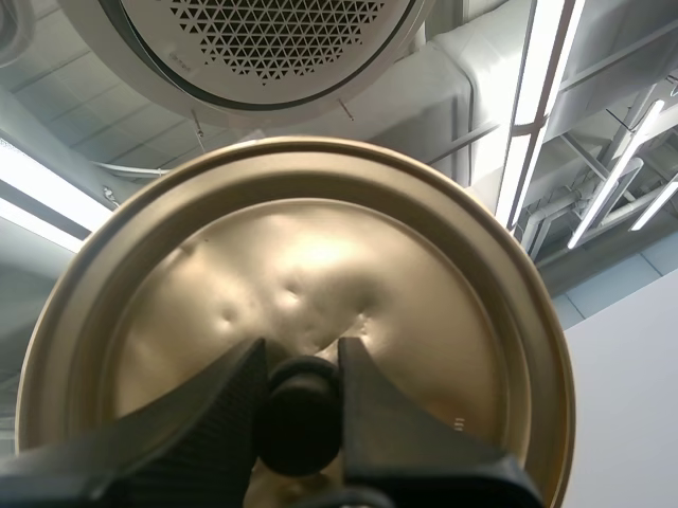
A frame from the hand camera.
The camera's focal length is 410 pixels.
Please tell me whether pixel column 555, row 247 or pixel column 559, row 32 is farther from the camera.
Pixel column 555, row 247
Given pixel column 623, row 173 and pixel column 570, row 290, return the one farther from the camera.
Pixel column 570, row 290
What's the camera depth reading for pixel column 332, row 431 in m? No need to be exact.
About 0.1m
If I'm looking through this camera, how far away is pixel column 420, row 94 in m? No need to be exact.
About 1.7m
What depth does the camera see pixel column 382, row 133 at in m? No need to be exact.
About 1.7m
